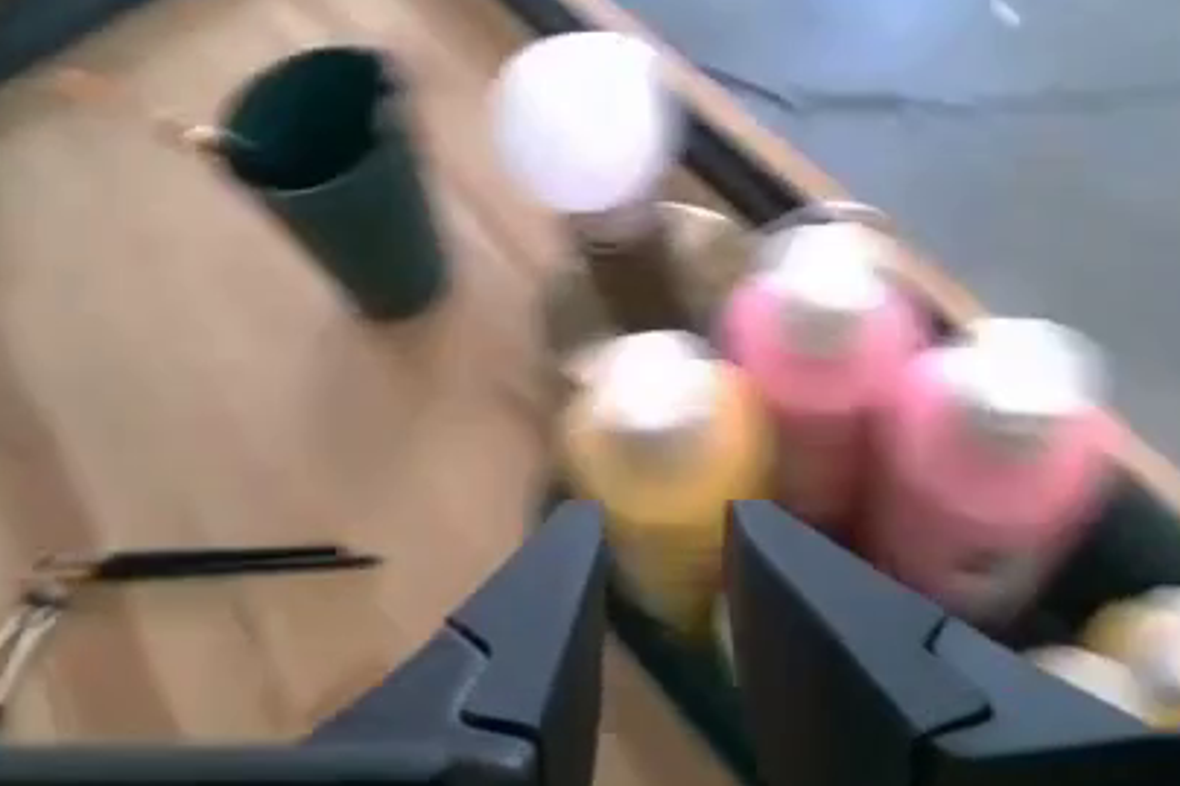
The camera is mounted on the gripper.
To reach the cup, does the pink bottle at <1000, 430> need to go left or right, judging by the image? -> left
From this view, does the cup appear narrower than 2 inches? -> no
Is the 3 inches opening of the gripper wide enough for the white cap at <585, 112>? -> yes
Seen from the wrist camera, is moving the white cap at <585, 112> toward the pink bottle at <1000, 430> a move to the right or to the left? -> right
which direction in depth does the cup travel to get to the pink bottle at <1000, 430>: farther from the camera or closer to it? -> closer
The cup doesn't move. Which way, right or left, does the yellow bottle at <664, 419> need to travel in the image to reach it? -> left
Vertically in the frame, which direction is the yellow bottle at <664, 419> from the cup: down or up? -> down
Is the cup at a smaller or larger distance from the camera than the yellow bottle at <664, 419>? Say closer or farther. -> farther
